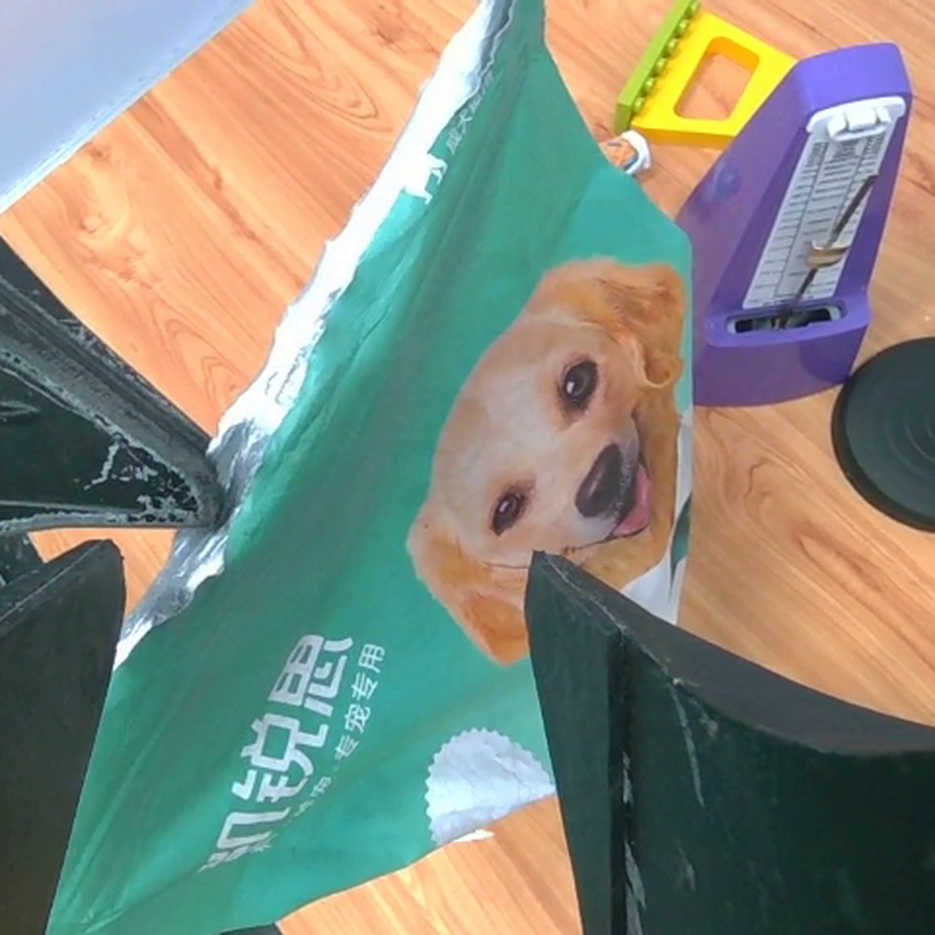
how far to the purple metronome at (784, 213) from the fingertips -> Distance is 12.4 in.
